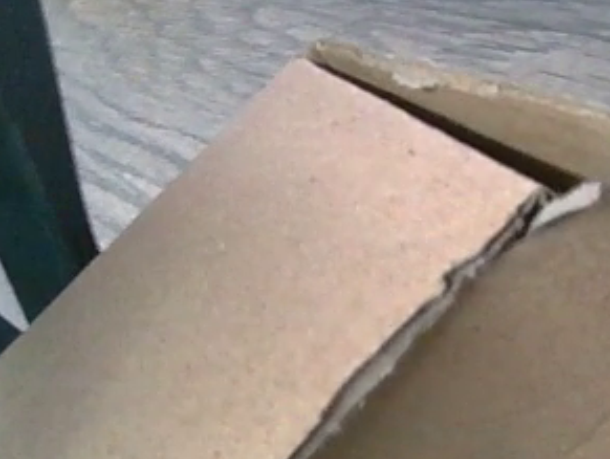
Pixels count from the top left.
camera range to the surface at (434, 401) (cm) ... 7.4
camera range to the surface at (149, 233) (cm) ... 9.6
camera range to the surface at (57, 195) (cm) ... 11.3
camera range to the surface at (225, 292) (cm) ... 8.0
